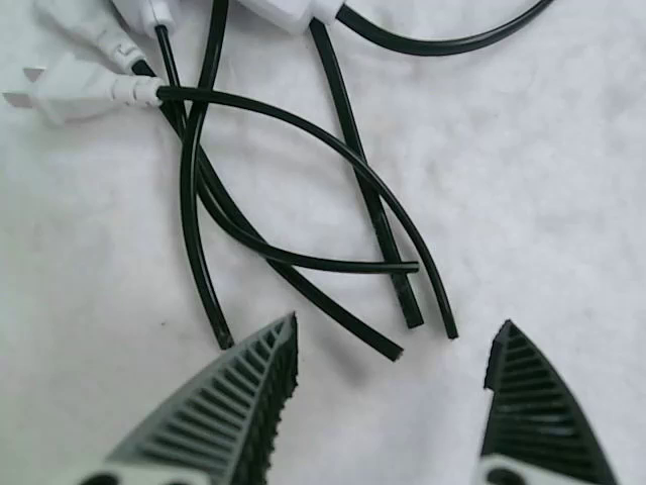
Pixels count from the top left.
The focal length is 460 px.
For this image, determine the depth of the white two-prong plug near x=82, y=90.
In camera coordinates, the white two-prong plug near x=82, y=90 has a depth of 6.2in.

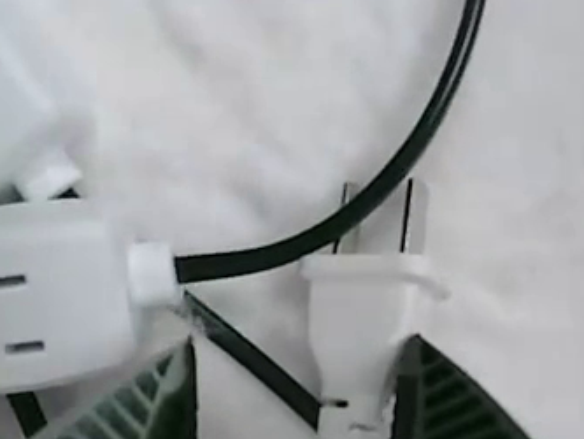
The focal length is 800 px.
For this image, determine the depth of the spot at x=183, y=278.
In camera coordinates, the spot at x=183, y=278 has a depth of 5.4in.

